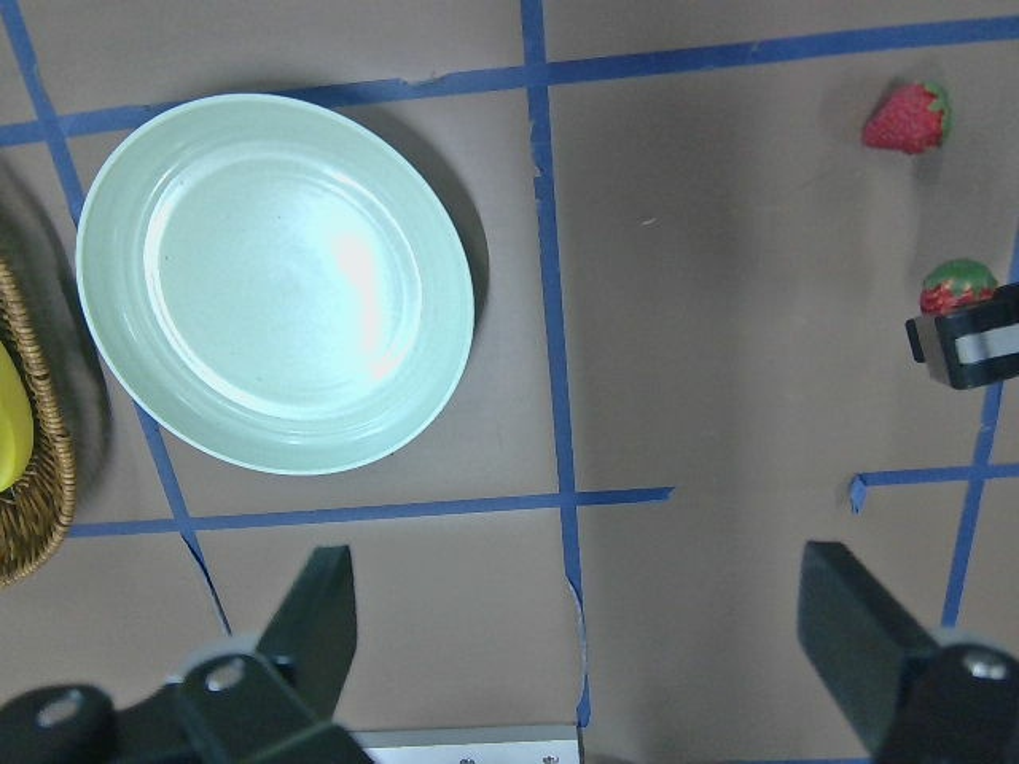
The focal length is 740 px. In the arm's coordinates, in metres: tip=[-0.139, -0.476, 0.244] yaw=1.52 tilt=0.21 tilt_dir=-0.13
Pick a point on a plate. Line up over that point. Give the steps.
Plate: at (274, 277)
Spot straight below the gripper: (560, 263)
Gap right in the picture ≈ -0.146 m
Gap up in the picture ≈ -0.003 m
Picture right, in the arm's axes = (cos(yaw), sin(yaw)) = (cos(1.52), sin(1.52)) = (0.051, 0.999)
Picture up, in the arm's axes = (-sin(yaw), cos(yaw)) = (-0.999, 0.051)
Move = gap right × picture right + gap up × picture up = -0.146 × (0.051, 0.999) + (-0.003) × (-0.999, 0.051) = (-0.004, -0.146) m
Target = tip + move = (-0.139, -0.476) + (-0.004, -0.146) = (-0.143, -0.622) m
Length of the move = √((-0.004)² + (-0.146)²) = 0.146 m
Lined up to begin with (within 0.02 m)? 0.146 ≥ 0.02, so no
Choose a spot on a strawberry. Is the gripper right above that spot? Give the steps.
Strawberry: at (911, 123)
Spot straight below the gripper: (560, 263)
Gap right in the picture ≈ 0.153 m
Gap up in the picture ≈ 0.068 m
Picture right, in the arm's axes = (cos(yaw), sin(yaw)) = (cos(1.52), sin(1.52)) = (0.051, 0.999)
Picture up, in the arm's axes = (-sin(yaw), cos(yaw)) = (-0.999, 0.051)
Move = gap right × picture right + gap up × picture up = 0.153 × (0.051, 0.999) + 0.068 × (-0.999, 0.051) = (-0.060, 0.156) m
Target = tip + move = (-0.139, -0.476) + (-0.060, 0.156) = (-0.199, -0.320) m
Length of the move = √((-0.060)² + 0.156²) = 0.167 m
Lined up (within 0.02 m)? 0.167 ≥ 0.02, so no
